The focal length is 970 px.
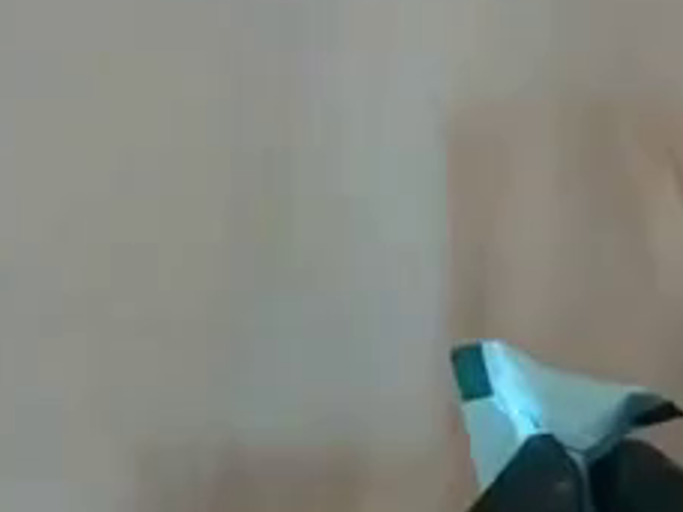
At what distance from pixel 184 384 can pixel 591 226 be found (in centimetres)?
5.9

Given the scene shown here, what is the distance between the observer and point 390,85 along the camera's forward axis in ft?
0.452

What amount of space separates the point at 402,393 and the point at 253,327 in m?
0.022

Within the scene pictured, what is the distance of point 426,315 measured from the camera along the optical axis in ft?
0.432

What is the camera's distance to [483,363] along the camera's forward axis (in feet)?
0.400

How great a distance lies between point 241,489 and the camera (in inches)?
5.19

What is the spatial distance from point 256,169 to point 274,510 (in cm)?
4.7

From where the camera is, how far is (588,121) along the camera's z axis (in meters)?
0.133

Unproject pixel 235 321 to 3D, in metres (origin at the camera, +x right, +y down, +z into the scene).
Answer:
(-0.014, 0.009, 0.135)

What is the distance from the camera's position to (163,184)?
140 mm

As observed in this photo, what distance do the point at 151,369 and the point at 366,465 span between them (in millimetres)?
32

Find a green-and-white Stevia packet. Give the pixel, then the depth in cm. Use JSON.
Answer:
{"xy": [564, 411], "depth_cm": 11.3}

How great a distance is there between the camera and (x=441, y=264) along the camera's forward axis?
133 millimetres

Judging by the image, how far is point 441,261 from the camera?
133mm

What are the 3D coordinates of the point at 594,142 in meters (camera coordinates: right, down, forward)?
(0.035, -0.016, 0.132)
